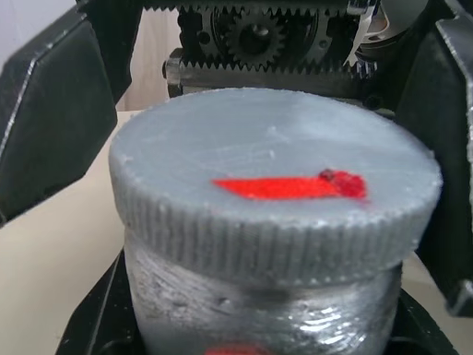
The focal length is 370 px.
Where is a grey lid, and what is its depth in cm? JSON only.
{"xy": [195, 140], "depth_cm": 5.6}
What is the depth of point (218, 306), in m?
0.052
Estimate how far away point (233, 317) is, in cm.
5.2
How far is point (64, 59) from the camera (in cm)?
6.5
